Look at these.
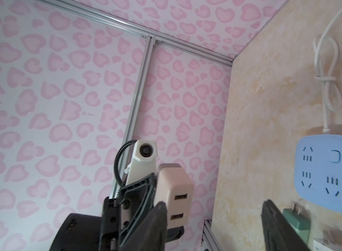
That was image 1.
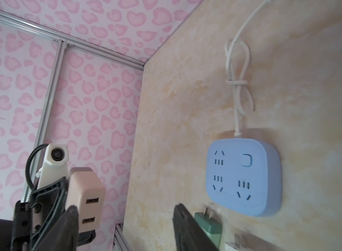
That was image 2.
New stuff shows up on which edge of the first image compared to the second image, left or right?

Left.

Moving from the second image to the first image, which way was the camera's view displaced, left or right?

Left.

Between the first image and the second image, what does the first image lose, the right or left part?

Right.

